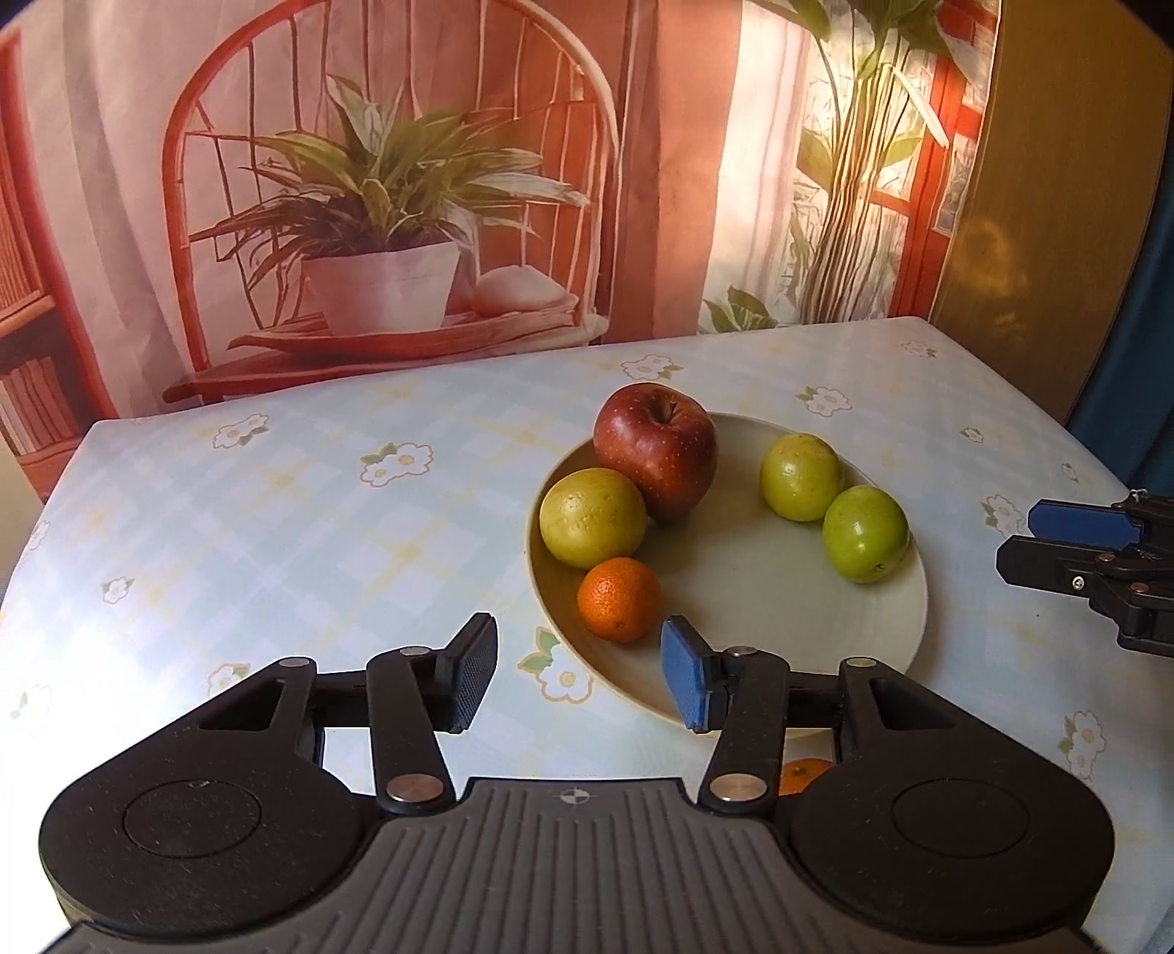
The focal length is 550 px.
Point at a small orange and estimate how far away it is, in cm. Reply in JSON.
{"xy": [621, 599], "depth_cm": 21.2}
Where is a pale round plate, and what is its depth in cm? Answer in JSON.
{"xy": [742, 588], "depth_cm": 25.2}
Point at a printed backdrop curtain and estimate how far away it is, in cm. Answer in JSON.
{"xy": [367, 184], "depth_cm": 37.8}
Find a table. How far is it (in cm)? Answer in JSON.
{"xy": [294, 514], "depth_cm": 28.3}
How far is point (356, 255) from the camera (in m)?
0.42
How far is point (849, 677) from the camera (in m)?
0.09
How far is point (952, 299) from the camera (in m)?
0.61
